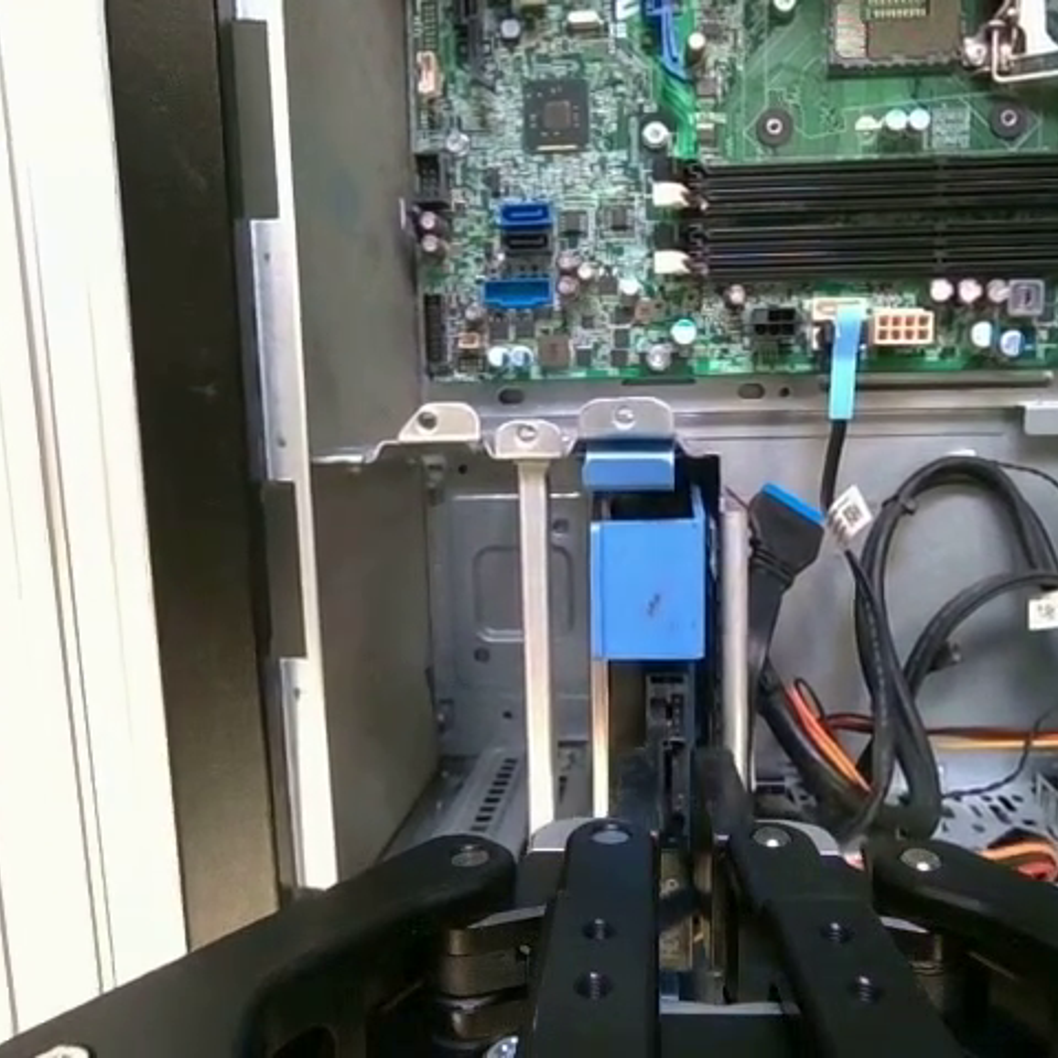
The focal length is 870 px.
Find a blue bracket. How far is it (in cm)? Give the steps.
Location: (644, 563)
Edge pixels: (648, 521), (648, 660)
Size in pixels = 660 - 521 = 139 px
True size: about 2.6 cm
Depth = focal length * true size / size in pixels = 870 * 2.6 / 139 = 16.3 cm
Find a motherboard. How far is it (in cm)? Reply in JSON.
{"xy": [668, 188], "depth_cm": 27.3}
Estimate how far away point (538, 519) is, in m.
0.167
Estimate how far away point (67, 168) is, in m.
0.323
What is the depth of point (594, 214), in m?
0.294
